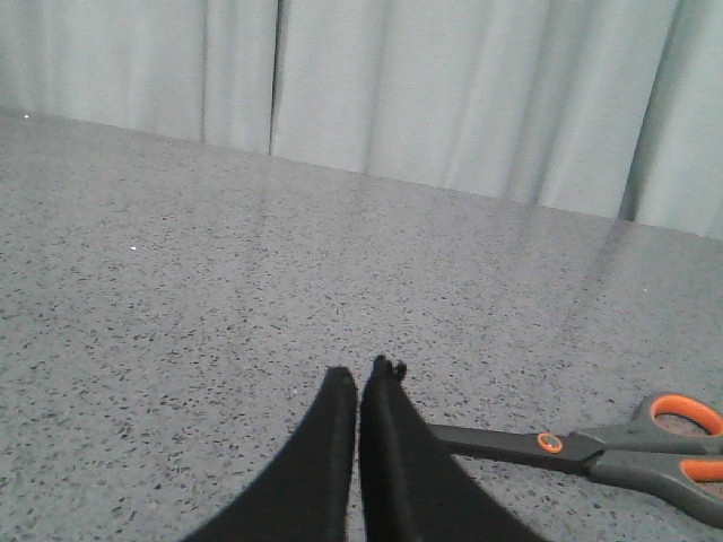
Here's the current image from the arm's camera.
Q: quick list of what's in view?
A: scissors, speckled grey surface, pale curtain, black gripper
Q: Measure pixel x=399, y=127 to pixel x=46, y=112, straight line. Measure in centimetres. Return JSON.
A: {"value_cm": 36.1}
Q: How far is it from the scissors at x=609, y=446 over to pixel x=514, y=103, in centimetres? Return JSON.
A: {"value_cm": 40.0}
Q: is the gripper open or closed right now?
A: It looks closed, with the black fingers together.
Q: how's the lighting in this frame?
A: The lighting is soft and even, with no harsh glare.
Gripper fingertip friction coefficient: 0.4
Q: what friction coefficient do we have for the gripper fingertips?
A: 0.4
